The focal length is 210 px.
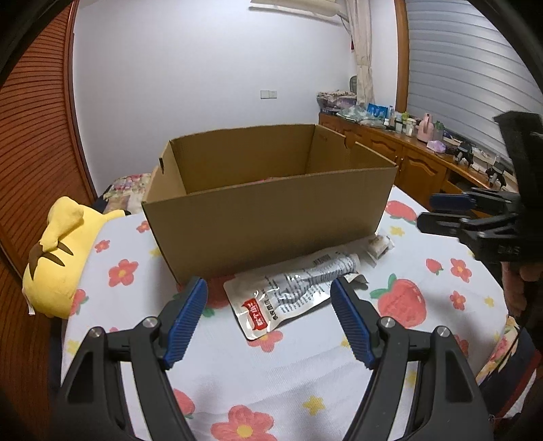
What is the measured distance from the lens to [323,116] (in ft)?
6.592

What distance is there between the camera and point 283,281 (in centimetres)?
22.4

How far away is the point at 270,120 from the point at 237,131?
1841 mm

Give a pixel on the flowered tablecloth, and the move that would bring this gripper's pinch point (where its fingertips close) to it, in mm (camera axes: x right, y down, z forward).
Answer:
(305, 383), offset (34, 113, 20)

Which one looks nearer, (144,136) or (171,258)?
(171,258)

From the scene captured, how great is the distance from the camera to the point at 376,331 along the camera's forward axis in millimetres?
70

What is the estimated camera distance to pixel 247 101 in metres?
1.775

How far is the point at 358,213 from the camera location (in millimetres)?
262

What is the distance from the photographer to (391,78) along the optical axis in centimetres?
135.8

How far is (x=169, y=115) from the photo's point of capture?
1590mm

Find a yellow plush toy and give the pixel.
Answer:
(61, 258)

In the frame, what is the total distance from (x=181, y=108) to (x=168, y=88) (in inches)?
9.89

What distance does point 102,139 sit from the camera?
4.647 feet

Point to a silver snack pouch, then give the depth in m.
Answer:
(292,293), 0.219 m

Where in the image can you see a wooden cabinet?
(400, 159)

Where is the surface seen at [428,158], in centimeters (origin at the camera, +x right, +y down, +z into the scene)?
(102.6, -42.7, 100.8)

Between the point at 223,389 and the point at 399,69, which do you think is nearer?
the point at 223,389

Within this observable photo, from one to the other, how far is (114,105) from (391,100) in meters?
2.618

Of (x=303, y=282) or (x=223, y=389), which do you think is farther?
(x=303, y=282)

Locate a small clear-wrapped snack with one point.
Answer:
[378,244]

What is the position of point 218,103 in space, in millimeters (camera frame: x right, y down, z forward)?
(-489, -1150, 1694)

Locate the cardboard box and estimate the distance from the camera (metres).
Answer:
(268, 234), 0.229 metres

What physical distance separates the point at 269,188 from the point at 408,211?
34.1 centimetres
